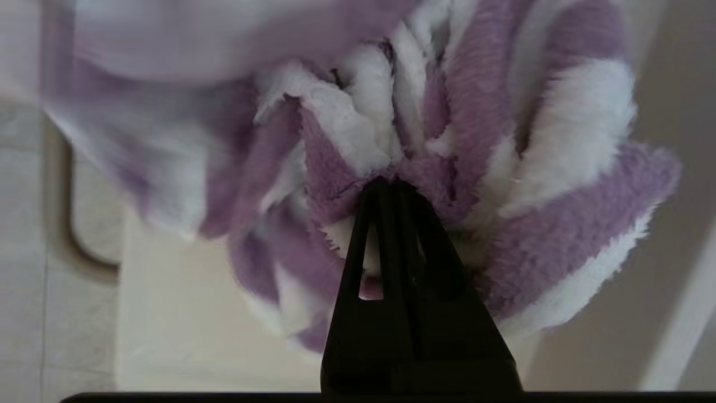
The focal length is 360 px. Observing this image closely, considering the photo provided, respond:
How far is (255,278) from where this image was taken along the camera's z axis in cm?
15.8

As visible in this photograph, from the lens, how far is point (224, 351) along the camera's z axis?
7.20 inches

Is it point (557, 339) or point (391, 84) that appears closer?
point (391, 84)

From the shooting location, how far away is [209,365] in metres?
0.184

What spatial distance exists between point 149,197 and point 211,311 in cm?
6.3

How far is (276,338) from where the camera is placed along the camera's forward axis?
18.3cm

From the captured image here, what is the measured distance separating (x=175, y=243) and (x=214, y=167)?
0.047 metres

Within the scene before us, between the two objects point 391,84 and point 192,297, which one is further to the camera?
point 192,297

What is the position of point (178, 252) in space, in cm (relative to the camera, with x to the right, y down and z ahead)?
(-8.4, 2.1, 16.8)

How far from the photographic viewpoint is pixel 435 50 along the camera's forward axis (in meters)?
0.124

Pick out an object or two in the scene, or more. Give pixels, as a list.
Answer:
- towel [447, 112]

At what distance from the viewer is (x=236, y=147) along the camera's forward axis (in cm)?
14.4

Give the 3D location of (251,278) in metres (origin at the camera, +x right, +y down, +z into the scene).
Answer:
(-0.046, 0.031, 0.157)

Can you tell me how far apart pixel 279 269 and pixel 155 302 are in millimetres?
67

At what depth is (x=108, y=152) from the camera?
0.453 ft

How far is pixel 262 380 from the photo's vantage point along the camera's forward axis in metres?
0.188

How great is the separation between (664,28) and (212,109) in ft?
0.619

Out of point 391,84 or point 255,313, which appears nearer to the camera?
point 391,84
